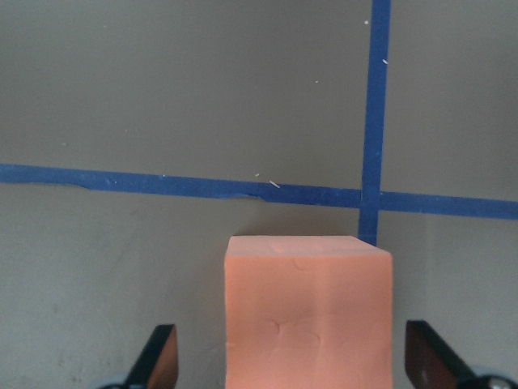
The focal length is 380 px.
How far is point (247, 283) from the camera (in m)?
0.133
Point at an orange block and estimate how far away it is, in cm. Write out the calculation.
Location: (308, 299)
Endpoints: (227, 312), (391, 312)
Span in pixels = 391 − 227 = 164 px
True span ≈ 5.9 cm
Depth = focal length × true span ÷ span in pixels = 380 × 5.9 ÷ 164 = 13.7 cm
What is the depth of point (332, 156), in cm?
19.3
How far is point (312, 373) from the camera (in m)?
0.133
